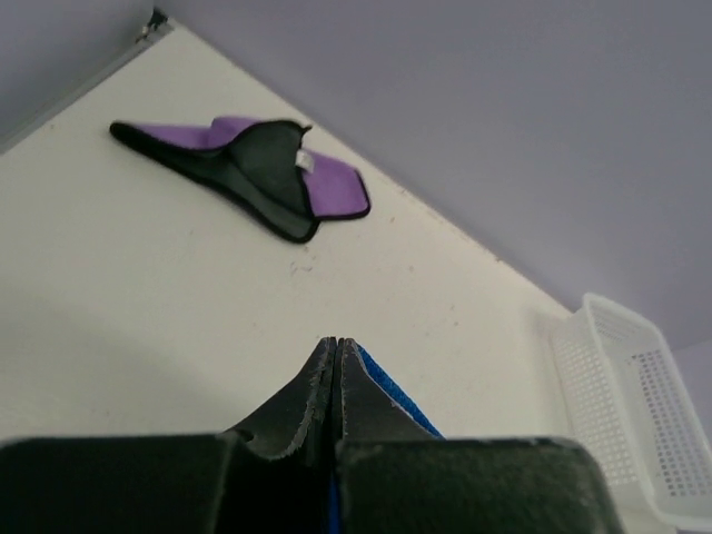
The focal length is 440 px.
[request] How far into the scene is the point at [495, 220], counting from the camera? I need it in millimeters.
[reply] 786 millimeters
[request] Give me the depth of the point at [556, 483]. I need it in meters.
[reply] 0.031 meters
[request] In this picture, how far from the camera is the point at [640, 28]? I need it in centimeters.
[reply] 52.2 centimeters
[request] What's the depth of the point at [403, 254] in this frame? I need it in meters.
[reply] 0.672 meters
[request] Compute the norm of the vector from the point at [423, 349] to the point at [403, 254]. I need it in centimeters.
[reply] 15.5 centimeters
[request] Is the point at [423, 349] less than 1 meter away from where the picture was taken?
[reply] yep
